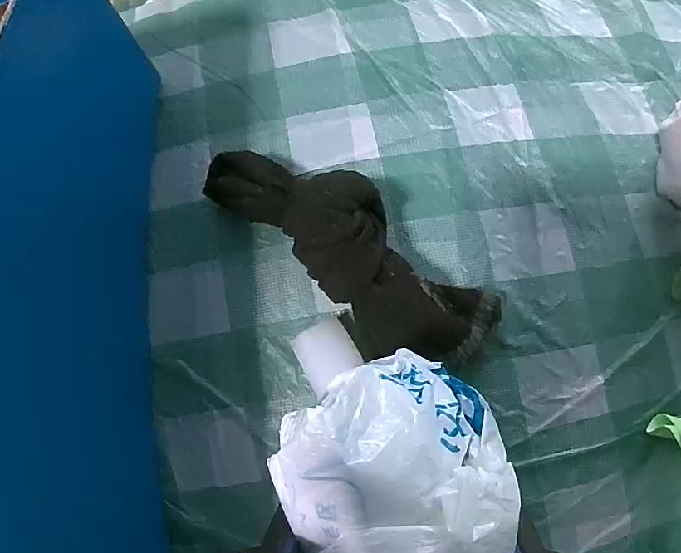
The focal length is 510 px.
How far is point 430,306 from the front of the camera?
165mm

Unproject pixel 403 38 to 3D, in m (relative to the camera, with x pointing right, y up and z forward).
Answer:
(0.026, 0.113, 0.221)

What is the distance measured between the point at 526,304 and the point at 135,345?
0.151 meters

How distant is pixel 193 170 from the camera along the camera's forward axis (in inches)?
8.40

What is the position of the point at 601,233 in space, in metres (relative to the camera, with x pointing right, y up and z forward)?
(0.107, 0.021, 0.192)

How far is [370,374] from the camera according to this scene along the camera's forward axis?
10.0 centimetres

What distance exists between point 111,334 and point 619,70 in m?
0.250

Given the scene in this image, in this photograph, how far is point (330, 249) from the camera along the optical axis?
16.5 centimetres

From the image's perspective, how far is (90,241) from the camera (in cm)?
15.7

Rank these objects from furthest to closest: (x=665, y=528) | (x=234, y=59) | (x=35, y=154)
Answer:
(x=234, y=59) → (x=665, y=528) → (x=35, y=154)

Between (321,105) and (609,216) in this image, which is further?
(321,105)

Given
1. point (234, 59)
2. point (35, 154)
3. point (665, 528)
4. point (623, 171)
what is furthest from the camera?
point (234, 59)

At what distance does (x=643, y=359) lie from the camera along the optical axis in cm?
17.9

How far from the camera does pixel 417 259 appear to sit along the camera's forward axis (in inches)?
7.70

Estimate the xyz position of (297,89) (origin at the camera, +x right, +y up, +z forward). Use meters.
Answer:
(-0.020, 0.084, 0.218)

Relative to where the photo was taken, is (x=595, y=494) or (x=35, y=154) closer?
(x=35, y=154)

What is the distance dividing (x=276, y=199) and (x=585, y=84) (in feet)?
0.496

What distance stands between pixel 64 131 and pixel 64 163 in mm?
11

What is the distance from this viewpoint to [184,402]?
0.191m

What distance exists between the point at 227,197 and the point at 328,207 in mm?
47

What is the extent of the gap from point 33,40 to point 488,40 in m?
0.189

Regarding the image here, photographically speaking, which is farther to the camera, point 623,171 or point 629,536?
point 623,171

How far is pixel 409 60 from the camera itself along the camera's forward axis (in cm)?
21.7
